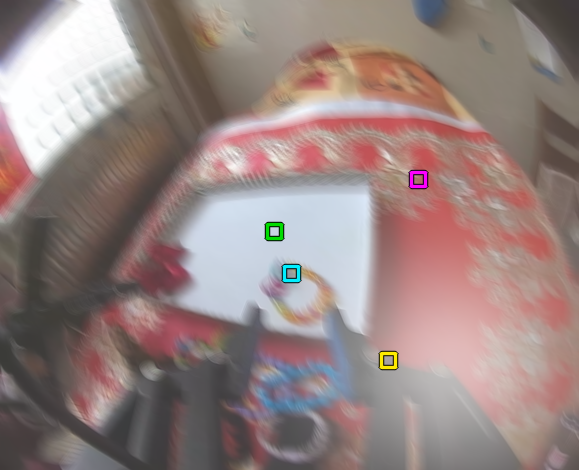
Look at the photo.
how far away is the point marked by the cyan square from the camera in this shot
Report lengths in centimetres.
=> 25.4 centimeters.
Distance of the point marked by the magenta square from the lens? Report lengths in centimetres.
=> 29.8 centimeters.
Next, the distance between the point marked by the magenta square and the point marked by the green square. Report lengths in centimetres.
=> 24.1 centimeters.
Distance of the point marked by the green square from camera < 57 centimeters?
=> Yes.
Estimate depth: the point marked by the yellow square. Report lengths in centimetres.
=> 7.2 centimeters.
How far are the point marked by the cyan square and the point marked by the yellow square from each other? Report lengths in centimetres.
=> 18.6 centimeters.
